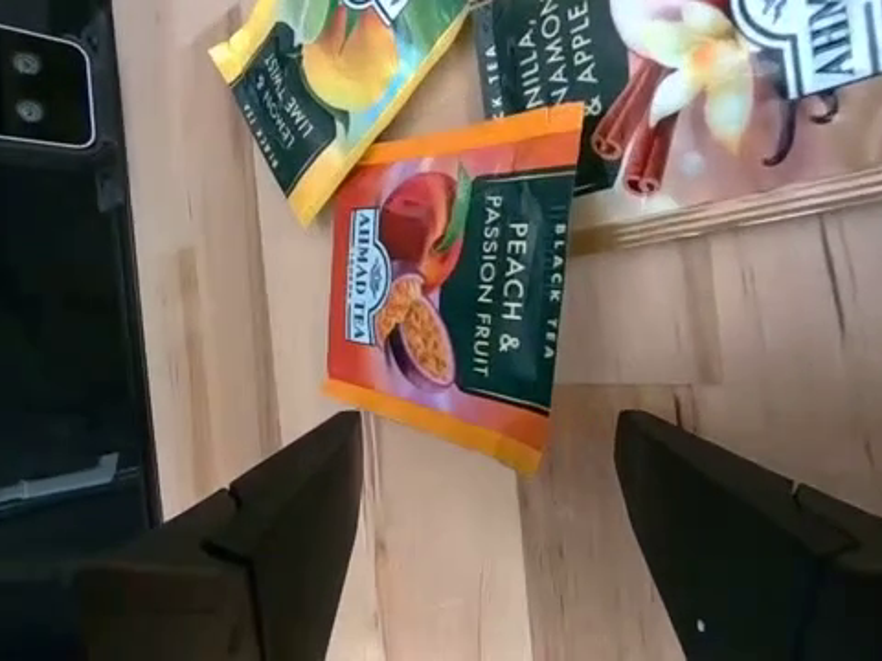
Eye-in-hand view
Were the wrist camera rolled upside down about its lens axis, would the orange-red tea packet seen at (x=452, y=199) show up to the right or left of the pale vanilla-type packet seen at (x=783, y=109)?
(a) left
(b) right
(b) right
Which is horizontally closer to the image's right edge, the pale vanilla-type packet seen at (x=783, y=109) or the orange-red tea packet seen at (x=452, y=199)?
(a) the pale vanilla-type packet
(b) the orange-red tea packet
(a) the pale vanilla-type packet
